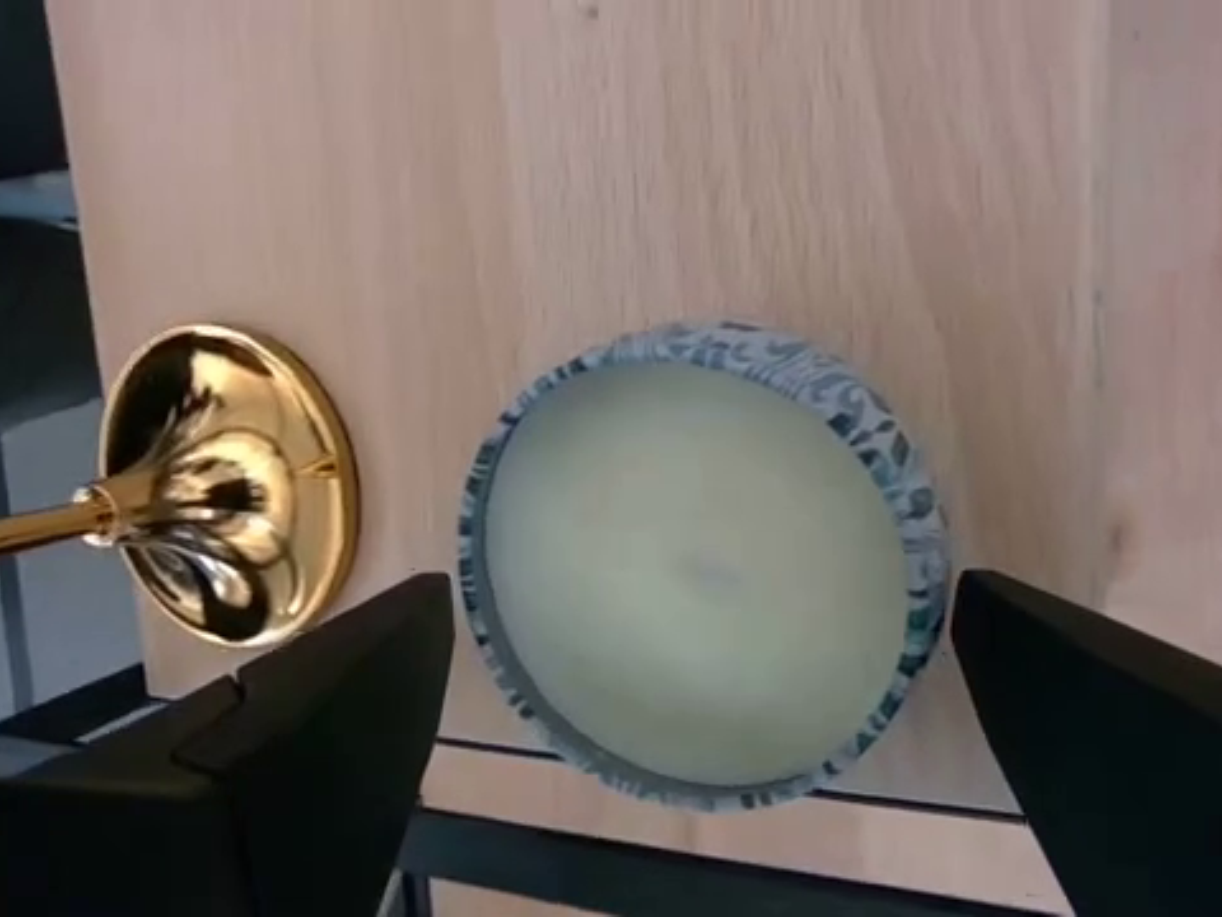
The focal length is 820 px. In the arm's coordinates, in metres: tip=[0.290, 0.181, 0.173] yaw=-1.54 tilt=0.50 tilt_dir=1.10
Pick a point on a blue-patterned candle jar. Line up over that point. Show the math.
Blue-patterned candle jar: at (693, 561)
Going straight down, the gripper lands at: (702, 601)
Offset right in the picture: about 0.002 m
Offset up in the picture: about 0.008 m
Picture right, in the arm's axes = (cos(yaw), sin(yaw)) = (cos(-1.54), sin(-1.54)) = (0.031, -1.000)
Picture up, in the arm's axes = (-sin(yaw), cos(yaw)) = (1.000, 0.031)
Move = offset right * picture right + offset up * picture up = 0.002 * (0.031, -1.000) + 0.008 * (1.000, 0.031) = (0.008, -0.002) m
Goal = tip + move = (0.290, 0.181) + (0.008, -0.002) = (0.298, 0.179) m
Distance to move = sqrt(0.008^2 + (-0.002)^2) = 0.008 m
Lined up already (within 0.02 m)? 0.008 < 0.02, so yes
